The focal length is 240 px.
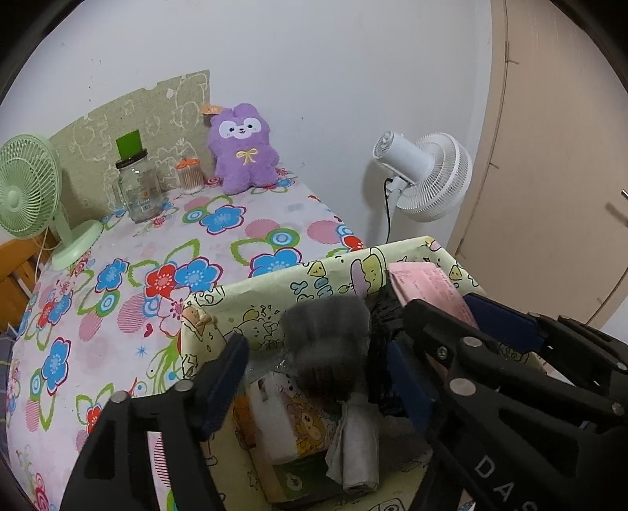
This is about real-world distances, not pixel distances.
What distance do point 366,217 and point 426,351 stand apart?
83.9 centimetres

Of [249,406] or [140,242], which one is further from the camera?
[140,242]

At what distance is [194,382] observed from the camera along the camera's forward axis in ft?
0.23

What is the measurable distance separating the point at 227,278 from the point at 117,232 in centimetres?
34.1

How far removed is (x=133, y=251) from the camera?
1.088 feet

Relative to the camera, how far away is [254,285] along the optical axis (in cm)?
14.8

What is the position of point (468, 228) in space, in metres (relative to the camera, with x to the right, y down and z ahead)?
(0.762, -0.233, 1.028)

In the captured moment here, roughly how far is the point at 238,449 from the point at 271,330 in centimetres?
9.1

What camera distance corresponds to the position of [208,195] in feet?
1.51

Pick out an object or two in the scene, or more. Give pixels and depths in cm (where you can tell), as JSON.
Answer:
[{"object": "cotton-swab holder", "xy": [190, 177], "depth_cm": 45.1}, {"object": "purple plush bunny", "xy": [243, 149], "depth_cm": 42.5}, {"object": "pink soft pack", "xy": [428, 287], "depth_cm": 12.6}, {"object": "white pedestal fan", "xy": [428, 173], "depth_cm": 57.1}, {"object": "pale yellow cartoon-print storage box", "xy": [275, 281], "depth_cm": 15.2}, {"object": "green desk fan", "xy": [28, 189]}]

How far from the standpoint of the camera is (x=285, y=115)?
0.52m

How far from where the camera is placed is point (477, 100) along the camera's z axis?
2.095 feet

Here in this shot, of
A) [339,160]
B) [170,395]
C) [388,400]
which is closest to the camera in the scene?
[170,395]

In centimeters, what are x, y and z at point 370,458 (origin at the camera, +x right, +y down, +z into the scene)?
(2.9, 9.8, 10.0)

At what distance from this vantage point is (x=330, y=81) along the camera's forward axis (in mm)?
493

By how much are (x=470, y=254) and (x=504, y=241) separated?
0.24m

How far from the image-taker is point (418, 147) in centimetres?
61.4

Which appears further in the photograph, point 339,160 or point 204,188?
point 339,160
